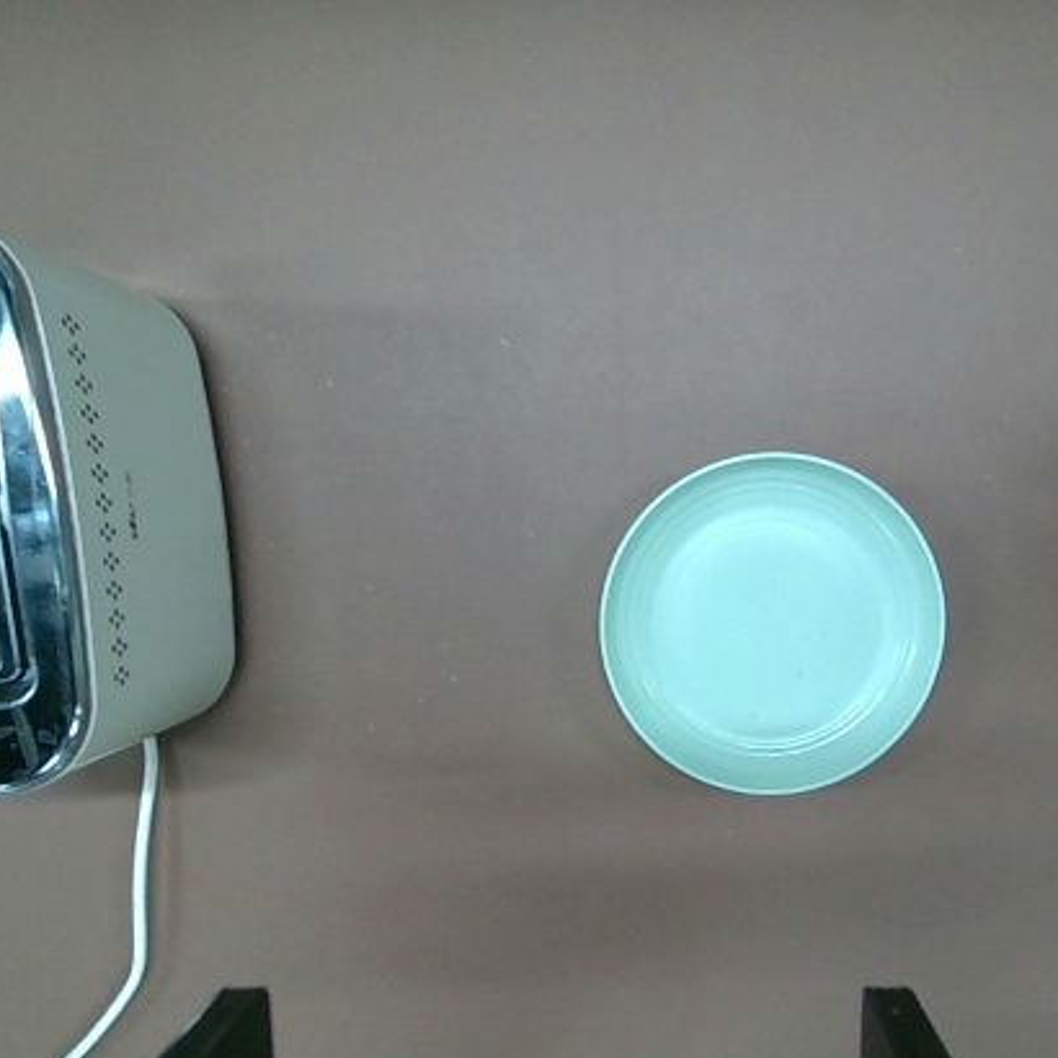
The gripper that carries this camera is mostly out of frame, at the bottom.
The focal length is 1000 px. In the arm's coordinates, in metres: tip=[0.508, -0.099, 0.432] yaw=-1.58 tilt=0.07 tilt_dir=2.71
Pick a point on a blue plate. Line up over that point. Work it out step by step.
Blue plate: pixel (770, 599)
Where the gripper would land: (636, 627)
Error right in the picture: about 0.079 m
Error up in the picture: about 0.014 m
Picture right, in the arm's axes = (cos(yaw), sin(yaw)) = (cos(-1.58), sin(-1.58)) = (-0.009, -1.000)
Picture up, in the arm's axes = (-sin(yaw), cos(yaw)) = (1.000, -0.009)
Move = error right * picture right + error up * picture up = 0.079 * (-0.009, -1.000) + 0.014 * (1.000, -0.009) = (0.013, -0.079) m
Target = tip + move = (0.508, -0.099) + (0.013, -0.079) = (0.521, -0.178) m
Distance to move = sqrt(0.013^2 + (-0.079)^2) = 0.080 m
Lined up before the move (within 0.02 m)? 0.080 >= 0.02, so no
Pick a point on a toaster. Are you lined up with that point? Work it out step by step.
Toaster: pixel (14, 398)
Where the gripper would land: (636, 627)
Error right in the picture: about -0.252 m
Error up in the picture: about 0.125 m
Picture right, in the arm's axes = (cos(yaw), sin(yaw)) = (cos(-1.58), sin(-1.58)) = (-0.009, -1.000)
Picture up, in the arm's axes = (-sin(yaw), cos(yaw)) = (1.000, -0.009)
Move = error right * picture right + error up * picture up = -0.252 * (-0.009, -1.000) + 0.125 * (1.000, -0.009) = (0.127, 0.251) m
Target = tip + move = (0.508, -0.099) + (0.127, 0.251) = (0.635, 0.152) m
Distance to move = sqrt(0.127^2 + 0.251^2) = 0.281 m
Lined up (within 0.02 m)? 0.281 >= 0.02, so no
